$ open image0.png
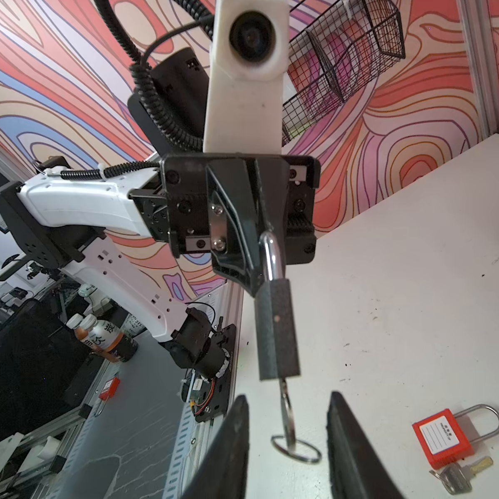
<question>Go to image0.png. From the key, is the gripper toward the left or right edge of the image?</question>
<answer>Left</answer>
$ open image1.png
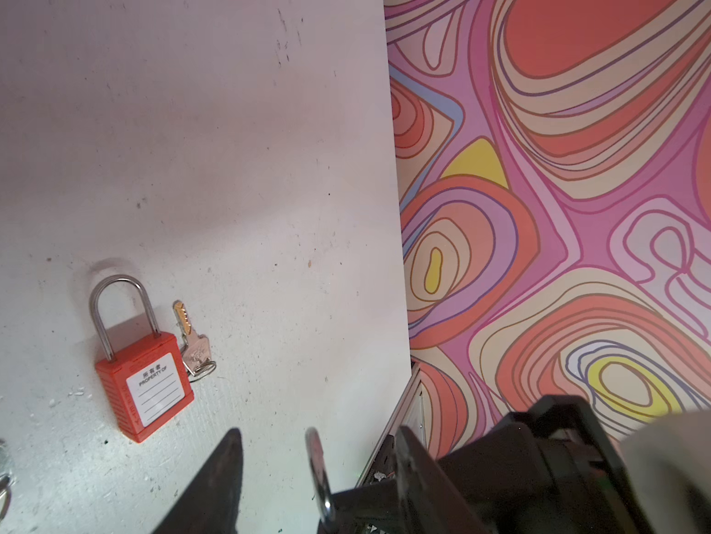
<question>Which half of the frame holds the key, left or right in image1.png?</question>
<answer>Left</answer>
